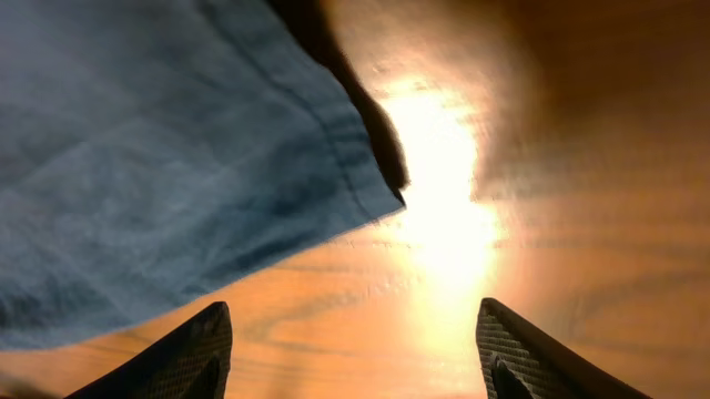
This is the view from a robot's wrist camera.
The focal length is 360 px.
Would the gripper still be short of the blue cloth near (189, 166) after advancing 20 millimeters in the direction it points? Yes or no?
Yes.
What lateral and vertical jog brings the TCP onto the line toward the blue cloth near (189, 166)? Use millimeters.
52 millimeters left and 32 millimeters up, then it's aligned.
